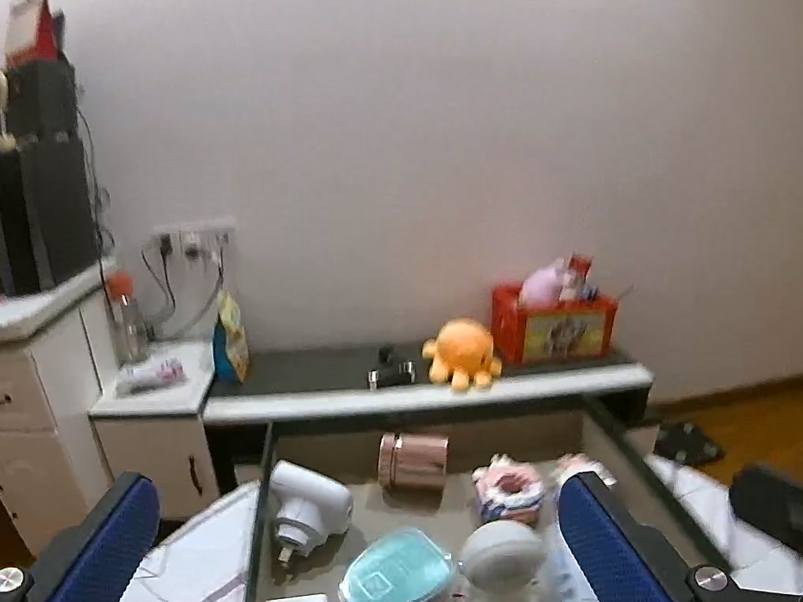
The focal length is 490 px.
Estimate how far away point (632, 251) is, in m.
1.378
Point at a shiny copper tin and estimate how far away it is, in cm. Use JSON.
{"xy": [416, 461], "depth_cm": 35.6}
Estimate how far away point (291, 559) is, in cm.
30.4
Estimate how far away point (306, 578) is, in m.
0.295
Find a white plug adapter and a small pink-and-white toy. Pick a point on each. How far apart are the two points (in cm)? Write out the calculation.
White plug adapter: at (308, 511), depth: about 30.8 cm
Small pink-and-white toy: at (512, 497), depth: about 32.5 cm
Difference in the image plane: about 14.6 cm
Depth difference = 32.5 - 30.8 = 1.7 cm
Distance = sqrt(difference in the image plane^2 + depth difference^2) = sqrt(14.6^2 + 1.7^2) = 14.7 cm
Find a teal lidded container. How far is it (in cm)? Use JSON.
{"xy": [398, 585], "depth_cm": 25.1}
